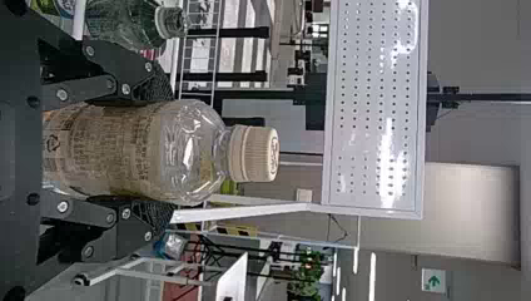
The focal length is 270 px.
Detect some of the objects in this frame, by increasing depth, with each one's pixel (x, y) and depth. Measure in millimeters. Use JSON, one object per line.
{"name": "white perforated metal panel", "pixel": [375, 157], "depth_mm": 532}
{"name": "green exit sign", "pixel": [433, 281], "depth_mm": 2716}

